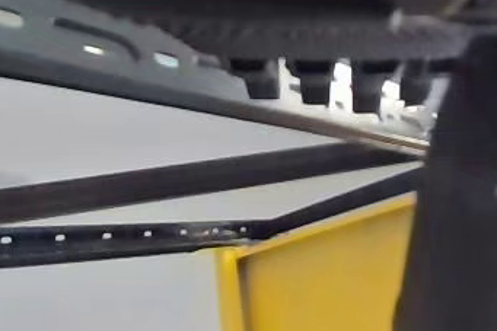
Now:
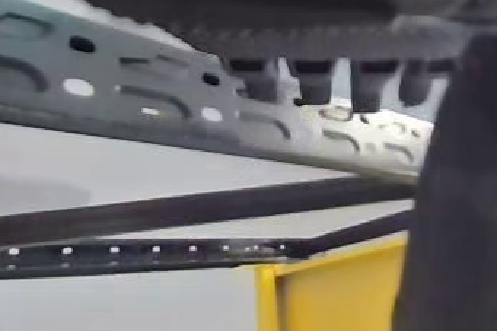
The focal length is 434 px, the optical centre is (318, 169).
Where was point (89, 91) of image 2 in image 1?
[17, 22]
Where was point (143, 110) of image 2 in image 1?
[84, 47]
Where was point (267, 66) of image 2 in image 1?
on the gripper
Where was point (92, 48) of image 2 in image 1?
out of view
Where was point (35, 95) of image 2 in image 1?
out of view
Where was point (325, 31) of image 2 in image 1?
on the gripper
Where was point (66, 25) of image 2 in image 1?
out of view
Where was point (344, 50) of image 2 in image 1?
on the gripper
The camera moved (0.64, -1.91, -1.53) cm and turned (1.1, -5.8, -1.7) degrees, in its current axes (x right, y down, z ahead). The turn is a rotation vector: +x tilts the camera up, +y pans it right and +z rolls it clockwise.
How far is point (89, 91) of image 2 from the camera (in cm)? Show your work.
Same point in image 1: (17, 22)
Lens distortion: small
With the camera's turn undone = (17, 22) rotated by (-1.1, 5.8, 1.7) degrees = (84, 32)
Disparity in y = 32 - 91 = -59 px
Pixels from centre = 32 - 169 = -137 px
Depth = (focal length * move down - pixels from centre * move ahead) / disparity = (434 * (-1.91) - (-137) * (-1.53)) / (-59) = (-828.94 - 209.61) / (-59) = -1038.55 / (-59) = 17.6 cm
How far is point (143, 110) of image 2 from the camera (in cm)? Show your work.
Same point in image 1: (84, 47)
Lens distortion: small
With the camera's turn undone = (84, 47) rotated by (-1.1, 5.8, 1.7) degrees = (142, 56)
Disparity in y = 56 - 110 = -54 px
Pixels from centre = 56 - 169 = -113 px
Depth = (focal length * move down - pixels from centre * move ahead) / disparity = (434 * (-1.91) - (-113) * (-1.53)) / (-54) = (-828.94 - 172.89) / (-54) = -1001.83 / (-54) = 18.6 cm
